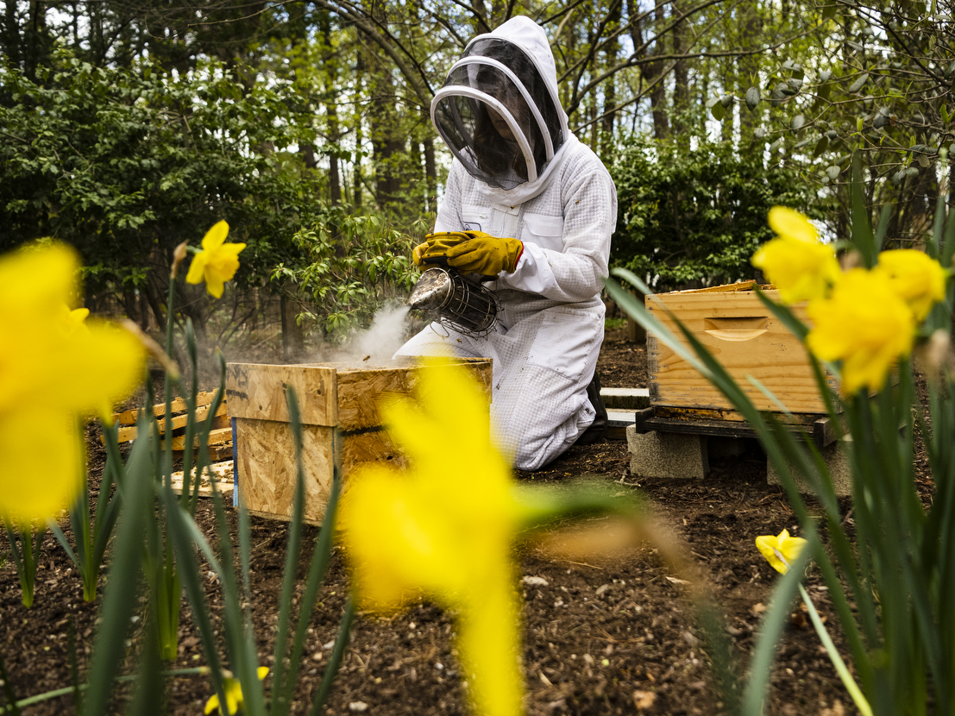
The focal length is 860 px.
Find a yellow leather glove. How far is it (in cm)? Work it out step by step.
Pixel: (486, 254)
Edge pixels: (446, 254), (522, 254)
Size in pixels = 522 − 446 = 76 px
Physical size ≈ 20.6 cm
Distance from the camera = focal length × physical size ÷ size in pixels = 860 × 20.6 ÷ 76 = 233.1 cm
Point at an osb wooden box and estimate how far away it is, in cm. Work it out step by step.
Pixel: (323, 425)
Edge pixels: (235, 464), (486, 360)
Size in pixels = √((486 − 235)² + (464 − 360)²) = 272 px
Physical size ≈ 59.4 cm
Distance from the camera = focal length × physical size ÷ size in pixels = 860 × 59.4 ÷ 272 = 187.8 cm
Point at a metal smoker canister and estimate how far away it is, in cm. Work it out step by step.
Pixel: (455, 301)
Edge pixels: (417, 284), (496, 317)
Size in pixels = √((496 − 417)² + (317 − 284)²) = 86 px
Physical size ≈ 24.7 cm
Distance from the camera = focal length × physical size ÷ size in pixels = 860 × 24.7 ÷ 86 = 247.0 cm
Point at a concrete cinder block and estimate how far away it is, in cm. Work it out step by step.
Pixel: (831, 465)
Edge pixels: (767, 480), (849, 464)
Size in pixels = √((849 − 767)² + (480 − 464)²) = 84 px
Physical size ≈ 20.2 cm
Distance from the camera = focal length × physical size ÷ size in pixels = 860 × 20.2 ÷ 84 = 206.8 cm
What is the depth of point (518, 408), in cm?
251.4
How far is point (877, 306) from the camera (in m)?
0.720
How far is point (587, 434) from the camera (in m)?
2.757
